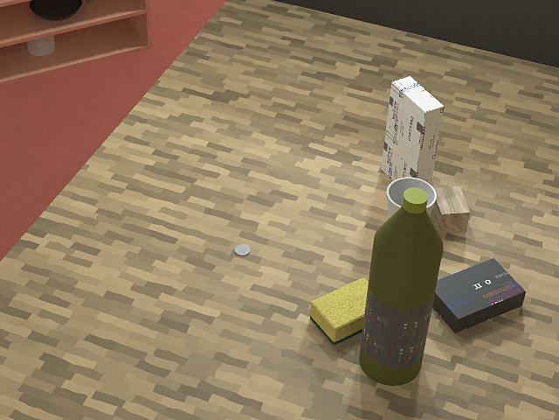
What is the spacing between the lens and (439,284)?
5.065ft

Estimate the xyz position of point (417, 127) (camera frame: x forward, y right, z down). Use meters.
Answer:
(1.641, 0.218, -0.130)

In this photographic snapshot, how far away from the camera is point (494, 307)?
4.998ft

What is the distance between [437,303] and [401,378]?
15.3cm

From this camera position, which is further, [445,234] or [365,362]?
[445,234]

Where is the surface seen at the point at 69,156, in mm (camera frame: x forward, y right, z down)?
(2980, -601, -154)

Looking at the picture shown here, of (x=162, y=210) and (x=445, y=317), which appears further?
(x=162, y=210)

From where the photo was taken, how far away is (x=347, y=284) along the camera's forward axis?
1.534m

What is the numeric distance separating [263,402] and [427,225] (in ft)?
1.126

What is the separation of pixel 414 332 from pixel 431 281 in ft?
0.293

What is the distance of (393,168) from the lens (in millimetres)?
1750

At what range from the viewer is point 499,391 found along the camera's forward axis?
1439 millimetres

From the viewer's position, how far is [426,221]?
1.279 m

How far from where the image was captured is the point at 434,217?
1.687 m

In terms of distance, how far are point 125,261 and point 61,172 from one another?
1.383m

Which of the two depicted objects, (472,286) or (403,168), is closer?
(472,286)

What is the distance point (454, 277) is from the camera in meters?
1.555
